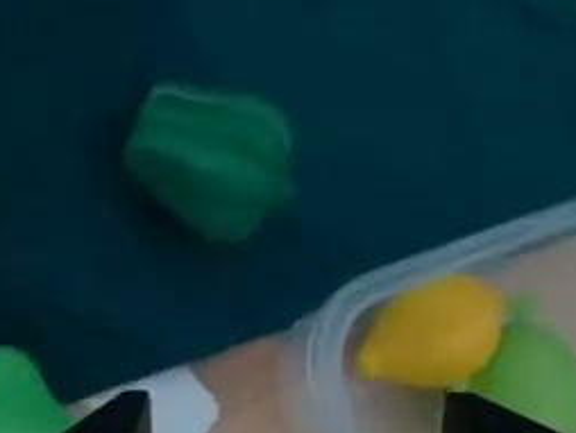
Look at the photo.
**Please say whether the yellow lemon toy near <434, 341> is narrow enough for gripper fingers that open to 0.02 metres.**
nope

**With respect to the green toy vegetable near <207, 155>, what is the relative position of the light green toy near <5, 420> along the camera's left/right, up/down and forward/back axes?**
0.056 metres left, 0.079 metres down, 0.025 metres back

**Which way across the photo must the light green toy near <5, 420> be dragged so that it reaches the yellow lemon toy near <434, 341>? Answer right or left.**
right

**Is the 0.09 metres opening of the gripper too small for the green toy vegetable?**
nope

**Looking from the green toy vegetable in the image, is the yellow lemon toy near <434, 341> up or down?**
down

